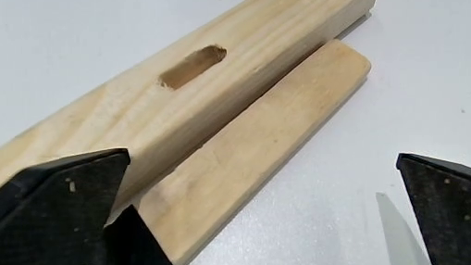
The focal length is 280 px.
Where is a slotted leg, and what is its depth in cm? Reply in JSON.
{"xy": [193, 73], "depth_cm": 12.0}
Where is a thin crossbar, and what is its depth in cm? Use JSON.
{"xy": [257, 147], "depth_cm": 11.4}
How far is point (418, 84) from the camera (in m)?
0.150
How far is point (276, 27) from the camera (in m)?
0.129
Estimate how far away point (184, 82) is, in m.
0.116
